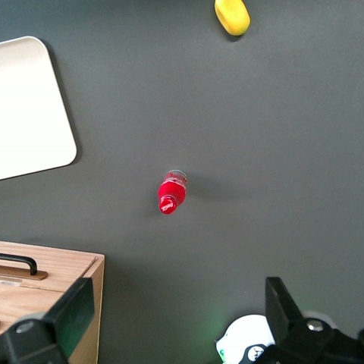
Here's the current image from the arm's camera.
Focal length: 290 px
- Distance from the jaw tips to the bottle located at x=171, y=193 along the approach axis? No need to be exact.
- 0.35 m forward.
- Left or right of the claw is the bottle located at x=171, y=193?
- Left, no doubt.
